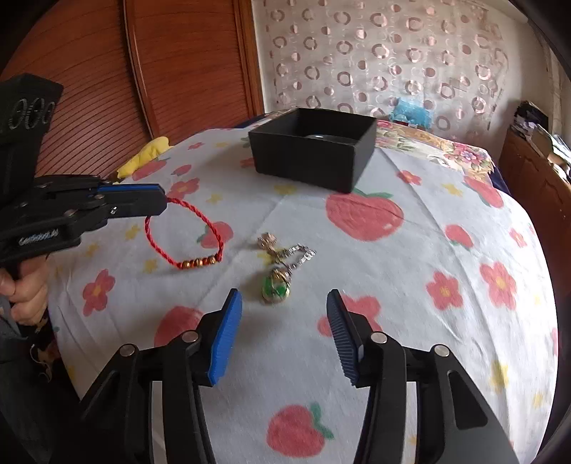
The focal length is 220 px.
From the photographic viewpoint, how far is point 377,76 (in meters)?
1.400

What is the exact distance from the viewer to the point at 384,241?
0.176 meters

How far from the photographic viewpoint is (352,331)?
0.080 meters

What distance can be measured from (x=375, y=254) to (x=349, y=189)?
83 millimetres

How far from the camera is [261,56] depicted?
1667 mm

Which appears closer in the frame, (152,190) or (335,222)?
(152,190)

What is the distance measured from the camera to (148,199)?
126 millimetres

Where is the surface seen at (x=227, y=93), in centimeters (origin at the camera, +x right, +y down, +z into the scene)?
(-32.5, -83.4, 101.2)

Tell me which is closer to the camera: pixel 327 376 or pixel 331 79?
pixel 327 376

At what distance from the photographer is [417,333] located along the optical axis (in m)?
0.119

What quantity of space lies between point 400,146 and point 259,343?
1.136 meters

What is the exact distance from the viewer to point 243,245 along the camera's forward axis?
0.189 m

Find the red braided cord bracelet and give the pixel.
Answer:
[186, 232]

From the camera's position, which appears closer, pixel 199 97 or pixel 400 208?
pixel 400 208

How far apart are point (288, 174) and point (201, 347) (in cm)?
21.5

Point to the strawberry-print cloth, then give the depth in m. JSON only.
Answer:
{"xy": [410, 286], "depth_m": 0.144}

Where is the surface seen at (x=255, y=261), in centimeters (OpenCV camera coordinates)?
(-2.3, 1.7, 17.6)

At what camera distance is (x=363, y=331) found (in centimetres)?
8.1

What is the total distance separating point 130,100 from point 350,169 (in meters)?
0.942
